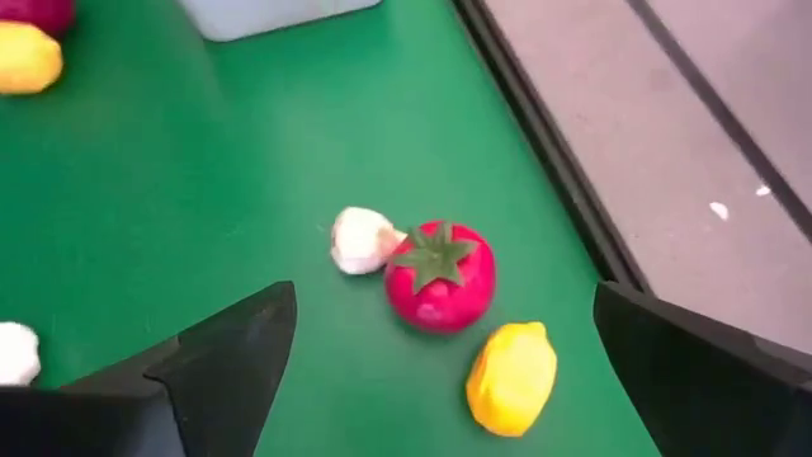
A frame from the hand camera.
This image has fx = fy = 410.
<question>If the garlic bulb at (362, 241)'s image x-coordinate (increasing rightward) were mistakenly reported using the yellow fruit at (510, 378)'s, would the value be too small or too large?</question>
<answer>Too large</answer>
<question>Viewing this image upside down (turned, not mirrored), which side of the yellow fruit at (510, 378) is the garlic bulb at (362, 241) on, right or left?</question>
<answer>Right</answer>
